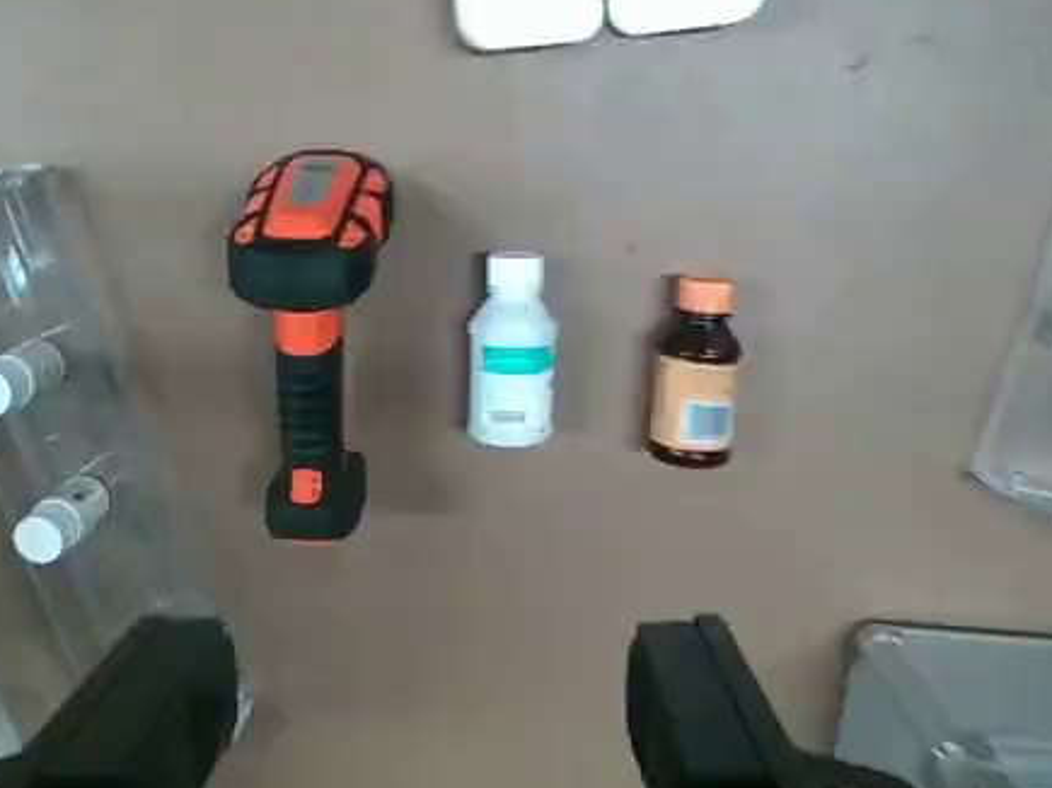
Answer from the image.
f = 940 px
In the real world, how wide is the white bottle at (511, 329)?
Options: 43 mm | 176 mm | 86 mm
43 mm
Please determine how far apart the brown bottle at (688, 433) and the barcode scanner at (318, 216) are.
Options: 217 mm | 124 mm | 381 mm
217 mm
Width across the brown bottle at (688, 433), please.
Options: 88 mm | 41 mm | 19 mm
41 mm
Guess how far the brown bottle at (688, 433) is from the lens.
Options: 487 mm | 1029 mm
487 mm
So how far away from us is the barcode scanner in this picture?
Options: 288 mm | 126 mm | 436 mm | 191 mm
436 mm
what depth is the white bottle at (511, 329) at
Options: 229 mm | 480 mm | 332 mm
480 mm
